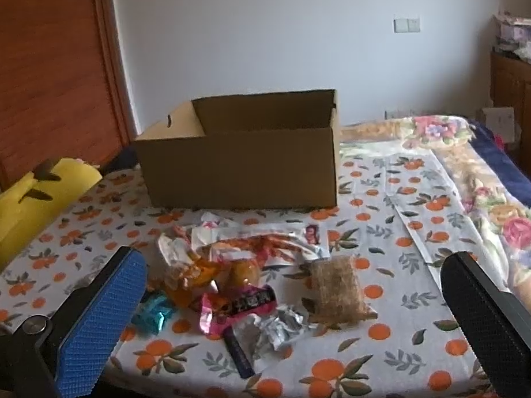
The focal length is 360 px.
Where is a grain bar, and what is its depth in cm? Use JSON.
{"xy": [338, 285], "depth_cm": 32.9}
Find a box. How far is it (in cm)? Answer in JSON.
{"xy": [246, 153], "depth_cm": 48.7}
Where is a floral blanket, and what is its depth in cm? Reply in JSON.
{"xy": [523, 228], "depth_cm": 75.6}
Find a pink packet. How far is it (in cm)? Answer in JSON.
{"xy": [240, 306], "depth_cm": 32.7}
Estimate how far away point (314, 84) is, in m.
2.272
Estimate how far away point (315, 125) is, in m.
0.695
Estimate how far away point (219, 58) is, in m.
2.254
